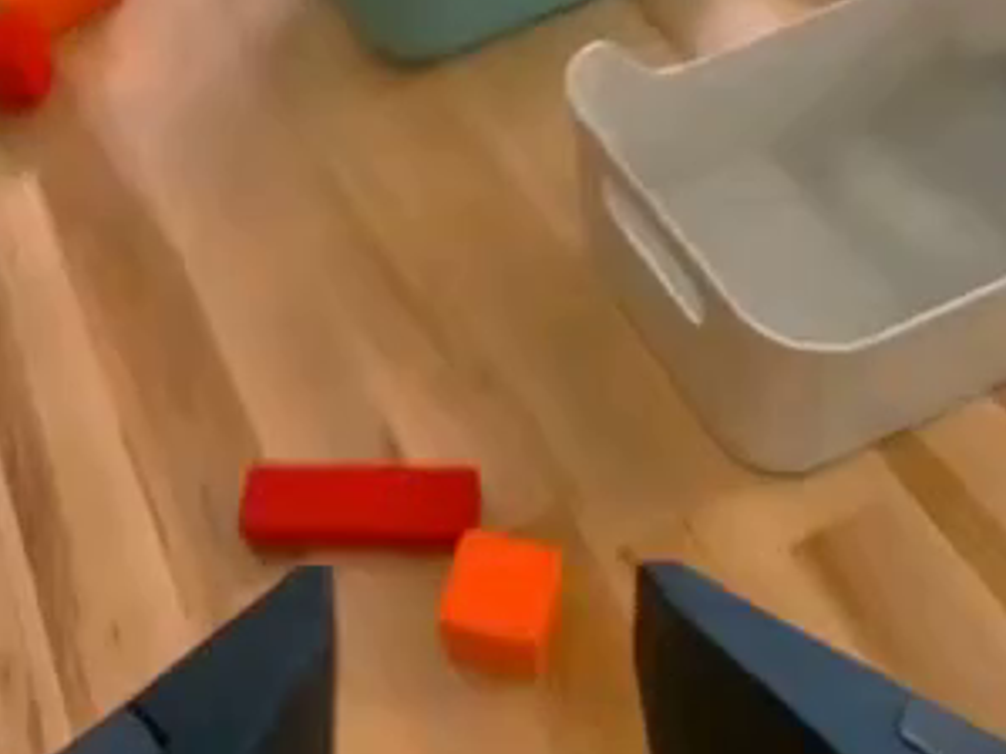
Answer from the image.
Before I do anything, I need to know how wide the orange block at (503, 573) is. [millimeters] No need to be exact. roughly 31 mm
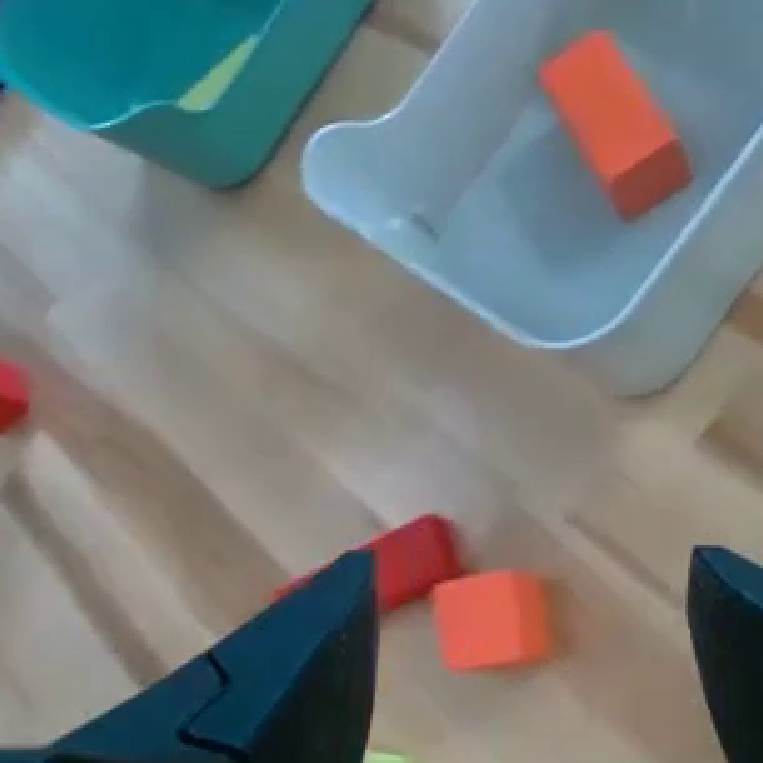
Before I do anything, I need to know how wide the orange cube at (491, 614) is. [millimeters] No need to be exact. roughly 39 mm
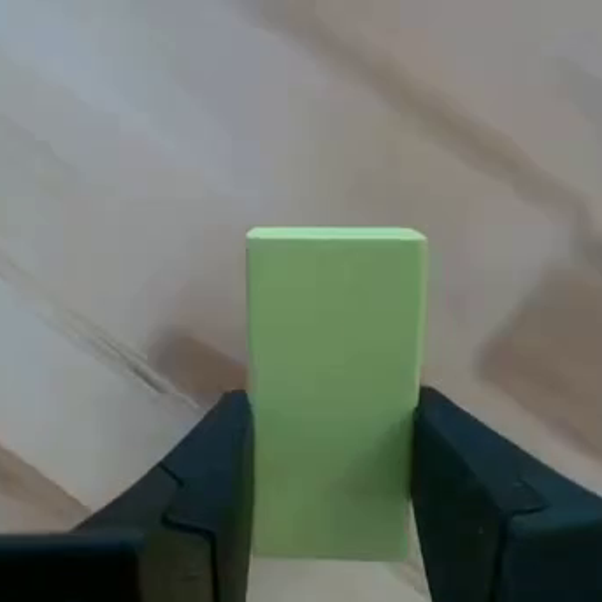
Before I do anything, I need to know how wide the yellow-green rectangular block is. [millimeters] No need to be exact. roughly 27 mm
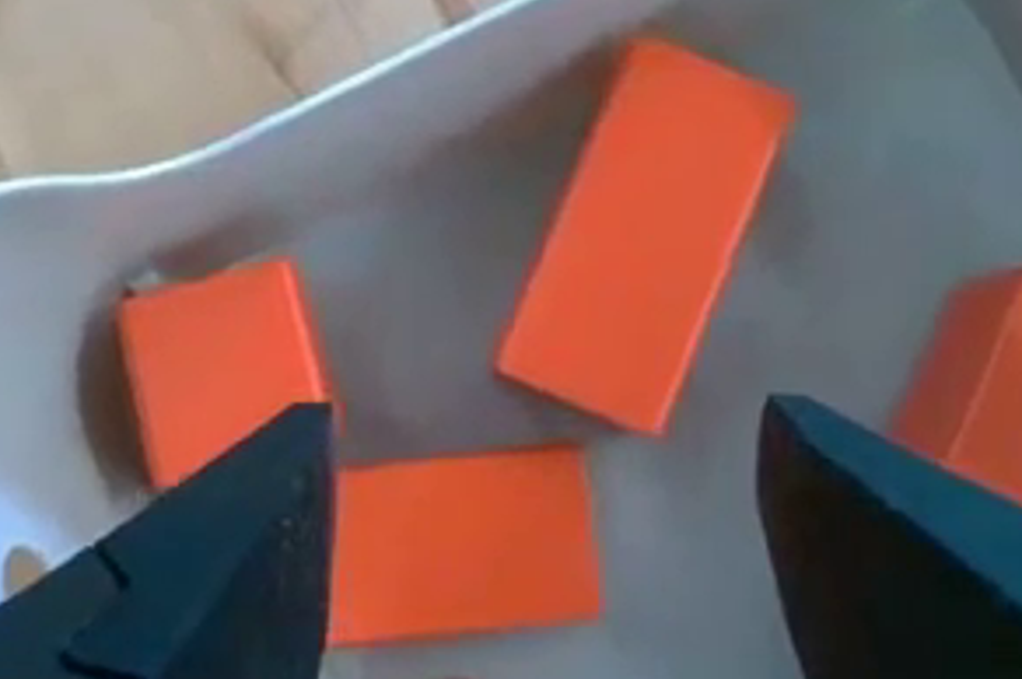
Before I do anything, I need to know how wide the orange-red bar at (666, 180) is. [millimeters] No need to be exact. roughly 28 mm
